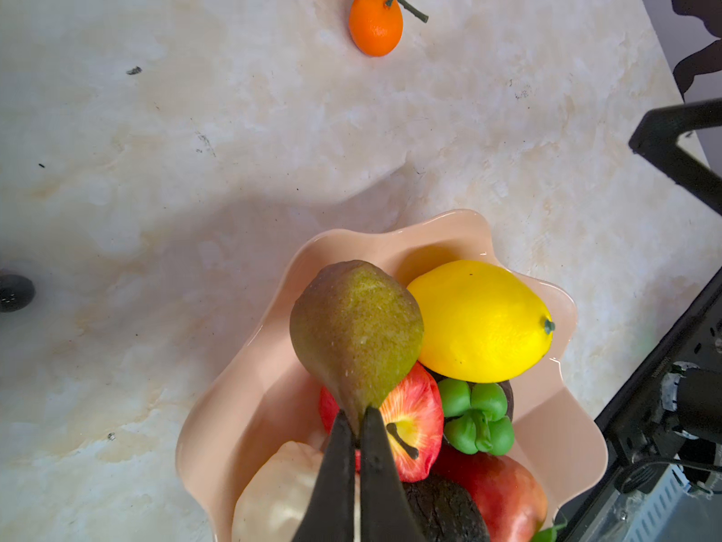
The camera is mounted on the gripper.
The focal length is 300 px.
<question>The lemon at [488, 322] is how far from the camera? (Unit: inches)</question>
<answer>About 5.7in.</answer>
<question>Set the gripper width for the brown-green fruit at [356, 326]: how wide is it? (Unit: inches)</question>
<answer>About 1.8in.</answer>
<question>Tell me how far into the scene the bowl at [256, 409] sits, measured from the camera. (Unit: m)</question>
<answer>About 0.164m.</answer>
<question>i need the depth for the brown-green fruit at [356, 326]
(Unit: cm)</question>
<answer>About 9.9cm.</answer>
